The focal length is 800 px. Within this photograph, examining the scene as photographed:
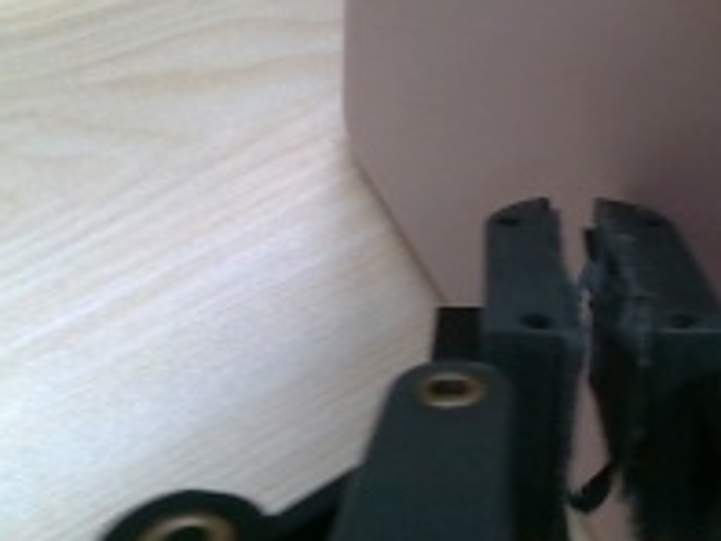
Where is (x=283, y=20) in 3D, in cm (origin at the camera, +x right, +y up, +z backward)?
(-2.1, 7.1, -23.0)

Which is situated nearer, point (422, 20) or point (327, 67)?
point (422, 20)

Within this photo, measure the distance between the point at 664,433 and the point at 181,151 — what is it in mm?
158

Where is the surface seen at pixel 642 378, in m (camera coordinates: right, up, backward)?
(0.028, -0.011, -0.075)

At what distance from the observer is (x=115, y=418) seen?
0.572 feet

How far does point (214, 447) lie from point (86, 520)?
0.03 meters

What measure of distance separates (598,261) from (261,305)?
107 mm

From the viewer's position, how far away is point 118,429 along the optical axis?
173 millimetres

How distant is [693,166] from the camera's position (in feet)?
0.28

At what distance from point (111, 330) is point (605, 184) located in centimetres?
12.1

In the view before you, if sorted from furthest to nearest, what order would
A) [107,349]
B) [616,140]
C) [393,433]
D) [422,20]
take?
[107,349], [422,20], [616,140], [393,433]

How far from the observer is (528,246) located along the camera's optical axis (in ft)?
0.31

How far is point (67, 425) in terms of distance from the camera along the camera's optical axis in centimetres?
17.4

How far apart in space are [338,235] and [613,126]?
0.11 m

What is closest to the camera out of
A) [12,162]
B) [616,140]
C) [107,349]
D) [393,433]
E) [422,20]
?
[393,433]

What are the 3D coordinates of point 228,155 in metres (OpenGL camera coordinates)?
(-0.032, 0.029, -0.207)

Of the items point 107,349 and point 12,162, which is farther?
point 12,162

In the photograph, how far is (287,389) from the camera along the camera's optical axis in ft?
0.58

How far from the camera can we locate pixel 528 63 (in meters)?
0.10

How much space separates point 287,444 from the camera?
17.3 cm

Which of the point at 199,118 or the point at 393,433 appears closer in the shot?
the point at 393,433

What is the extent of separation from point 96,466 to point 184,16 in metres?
0.12

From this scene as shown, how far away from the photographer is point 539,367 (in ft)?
0.25
